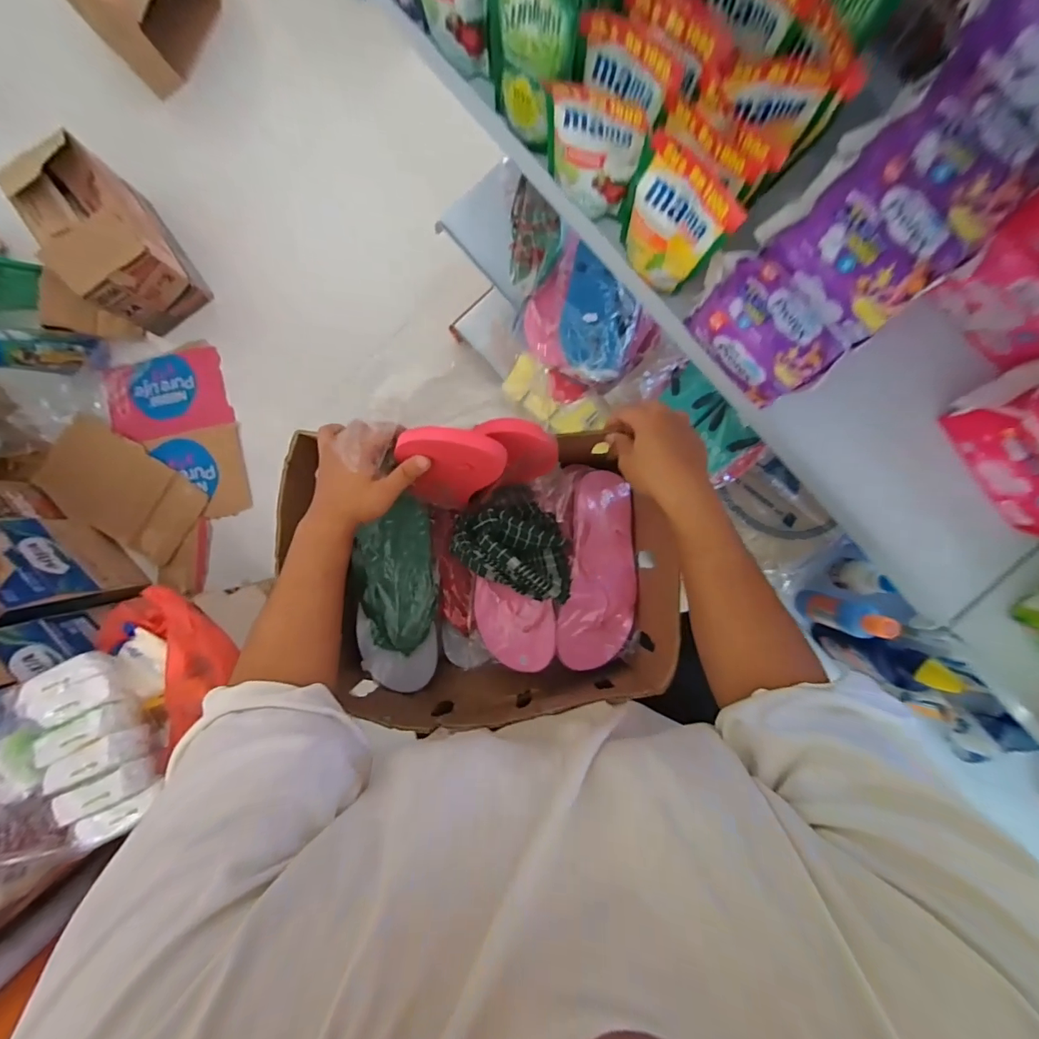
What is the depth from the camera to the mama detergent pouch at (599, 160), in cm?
38.4
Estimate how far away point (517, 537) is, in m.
0.51
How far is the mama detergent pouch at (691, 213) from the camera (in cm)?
38.0
